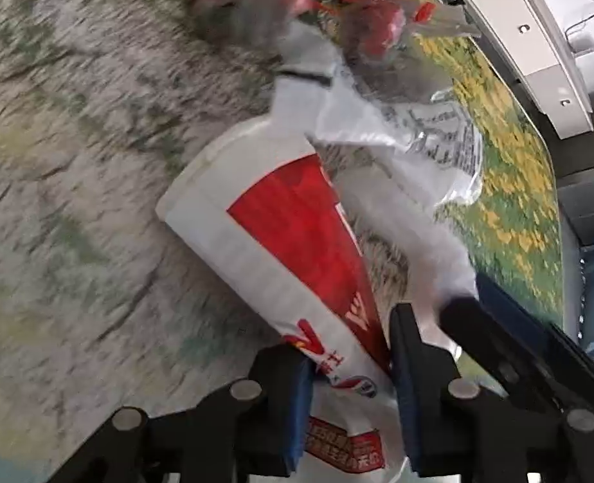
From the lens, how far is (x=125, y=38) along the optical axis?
4.47 inches

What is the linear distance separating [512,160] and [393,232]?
23.7 cm

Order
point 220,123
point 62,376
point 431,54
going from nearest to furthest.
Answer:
point 62,376 < point 220,123 < point 431,54

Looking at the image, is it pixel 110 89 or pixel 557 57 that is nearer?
pixel 110 89

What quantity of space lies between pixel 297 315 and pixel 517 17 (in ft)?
6.010

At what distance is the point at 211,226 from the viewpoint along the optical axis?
10.9cm

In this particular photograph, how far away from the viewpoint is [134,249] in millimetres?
110

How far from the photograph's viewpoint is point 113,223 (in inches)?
4.21

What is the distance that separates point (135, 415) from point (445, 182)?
0.150m

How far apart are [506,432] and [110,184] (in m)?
0.118

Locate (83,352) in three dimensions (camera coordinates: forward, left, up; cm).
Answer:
(9.5, 6.0, -3.1)

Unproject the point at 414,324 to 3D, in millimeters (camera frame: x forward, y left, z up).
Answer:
(109, -33, -24)

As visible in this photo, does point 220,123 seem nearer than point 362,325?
No

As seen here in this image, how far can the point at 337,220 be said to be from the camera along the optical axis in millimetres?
117

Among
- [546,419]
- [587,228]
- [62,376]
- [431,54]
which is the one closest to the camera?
[546,419]

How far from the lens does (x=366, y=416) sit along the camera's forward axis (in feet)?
0.347

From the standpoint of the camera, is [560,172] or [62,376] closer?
[62,376]

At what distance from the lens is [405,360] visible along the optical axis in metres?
0.095

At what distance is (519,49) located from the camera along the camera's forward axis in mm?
1479

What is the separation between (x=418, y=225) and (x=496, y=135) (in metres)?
0.210

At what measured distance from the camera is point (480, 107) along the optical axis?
298 millimetres

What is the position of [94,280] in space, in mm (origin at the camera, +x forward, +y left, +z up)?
(101, 57, -12)

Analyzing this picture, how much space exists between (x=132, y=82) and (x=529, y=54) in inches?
77.00
